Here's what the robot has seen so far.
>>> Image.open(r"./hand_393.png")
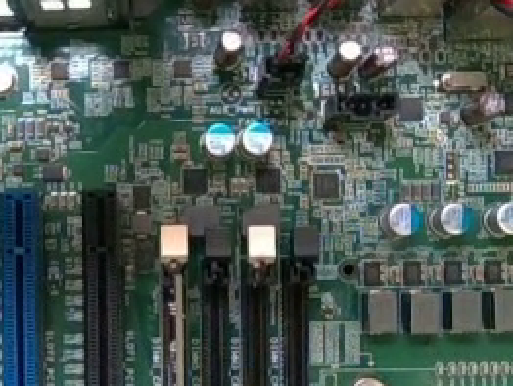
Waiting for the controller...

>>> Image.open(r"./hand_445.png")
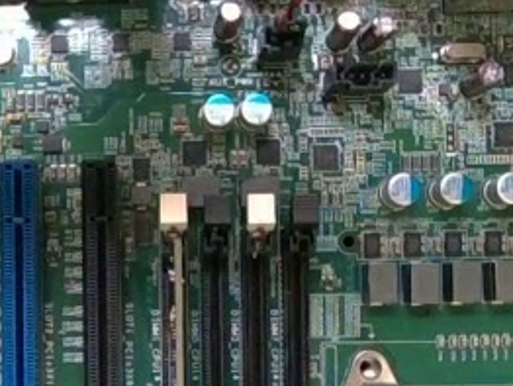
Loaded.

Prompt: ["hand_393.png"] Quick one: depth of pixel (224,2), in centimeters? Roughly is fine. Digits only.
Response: 21

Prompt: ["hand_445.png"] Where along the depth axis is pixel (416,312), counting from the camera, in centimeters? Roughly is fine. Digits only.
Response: 20

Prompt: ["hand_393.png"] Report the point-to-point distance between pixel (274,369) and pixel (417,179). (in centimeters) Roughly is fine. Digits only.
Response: 6

